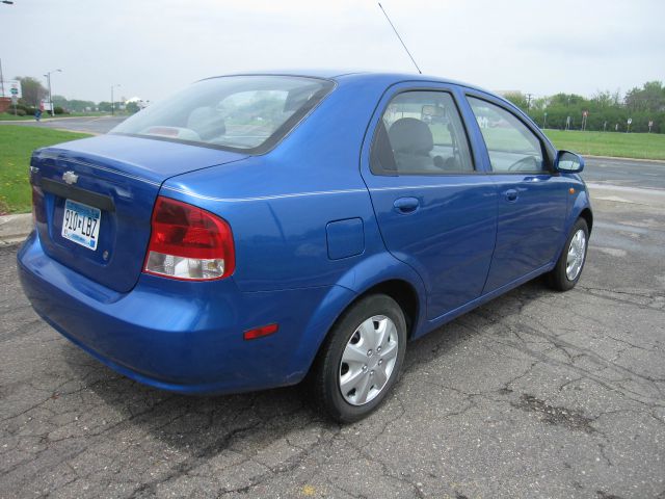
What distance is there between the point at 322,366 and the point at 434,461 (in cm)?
63

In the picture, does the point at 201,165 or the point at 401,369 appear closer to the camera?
the point at 201,165

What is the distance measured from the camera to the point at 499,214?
340 centimetres

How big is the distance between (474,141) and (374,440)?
185 cm

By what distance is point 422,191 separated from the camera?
279 centimetres

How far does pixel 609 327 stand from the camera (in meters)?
4.07

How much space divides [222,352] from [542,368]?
2.14 meters

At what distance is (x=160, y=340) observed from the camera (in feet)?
6.63

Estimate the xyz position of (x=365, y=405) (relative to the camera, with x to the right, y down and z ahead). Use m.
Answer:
(0.16, 0.76, 2.70)

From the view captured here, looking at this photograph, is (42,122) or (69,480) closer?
(69,480)

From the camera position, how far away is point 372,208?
248cm

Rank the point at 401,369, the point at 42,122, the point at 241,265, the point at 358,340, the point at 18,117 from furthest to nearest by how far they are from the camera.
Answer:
the point at 18,117 → the point at 42,122 → the point at 401,369 → the point at 358,340 → the point at 241,265

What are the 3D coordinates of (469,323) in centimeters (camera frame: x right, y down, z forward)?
(98, 53, 401)

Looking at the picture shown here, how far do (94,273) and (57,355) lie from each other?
46.9 inches

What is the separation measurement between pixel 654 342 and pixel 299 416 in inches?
103

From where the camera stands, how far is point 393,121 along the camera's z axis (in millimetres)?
2824

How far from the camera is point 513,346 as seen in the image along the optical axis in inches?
144

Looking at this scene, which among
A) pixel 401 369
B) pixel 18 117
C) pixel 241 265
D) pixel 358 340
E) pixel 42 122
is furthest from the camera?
pixel 18 117

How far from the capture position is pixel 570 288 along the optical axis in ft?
16.0

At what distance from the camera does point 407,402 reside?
9.52 ft

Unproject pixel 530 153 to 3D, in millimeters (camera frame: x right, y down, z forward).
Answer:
(1439, -699, 4055)

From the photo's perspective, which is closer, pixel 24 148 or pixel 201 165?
pixel 201 165

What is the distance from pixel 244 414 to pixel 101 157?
53.5 inches
